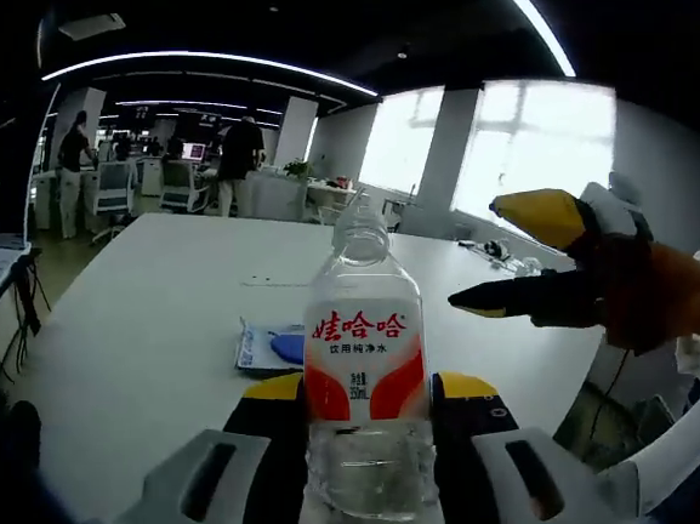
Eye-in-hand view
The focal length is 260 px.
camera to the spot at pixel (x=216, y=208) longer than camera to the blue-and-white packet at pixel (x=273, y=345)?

yes

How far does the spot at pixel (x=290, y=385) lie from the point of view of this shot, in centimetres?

The depth is 10 centimeters.

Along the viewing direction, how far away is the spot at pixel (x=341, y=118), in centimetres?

Maybe 546 centimeters.

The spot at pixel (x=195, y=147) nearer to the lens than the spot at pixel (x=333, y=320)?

no

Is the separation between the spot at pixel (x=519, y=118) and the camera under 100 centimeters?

no

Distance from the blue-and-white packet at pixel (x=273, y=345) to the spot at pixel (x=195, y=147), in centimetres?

Roughly 348 centimeters in a straight line.

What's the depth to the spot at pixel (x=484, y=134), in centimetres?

Its depth is about 244 centimeters.

